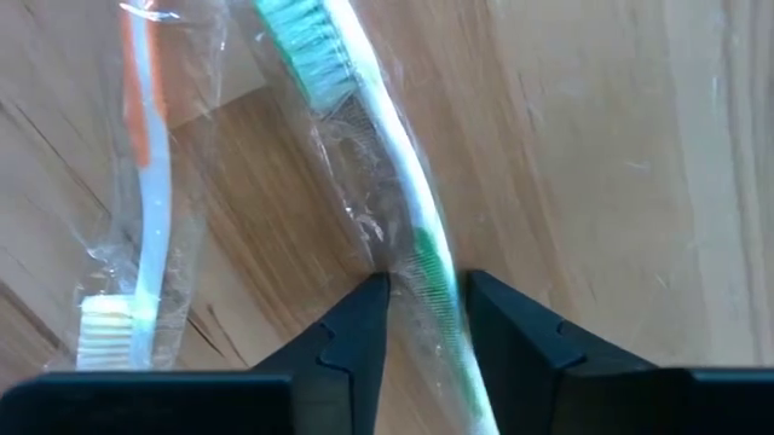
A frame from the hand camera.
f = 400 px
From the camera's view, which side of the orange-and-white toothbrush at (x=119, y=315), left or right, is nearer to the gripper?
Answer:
right
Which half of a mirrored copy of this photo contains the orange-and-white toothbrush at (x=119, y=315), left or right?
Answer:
right
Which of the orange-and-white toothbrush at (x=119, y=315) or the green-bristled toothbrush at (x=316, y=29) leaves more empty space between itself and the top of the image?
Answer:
the orange-and-white toothbrush
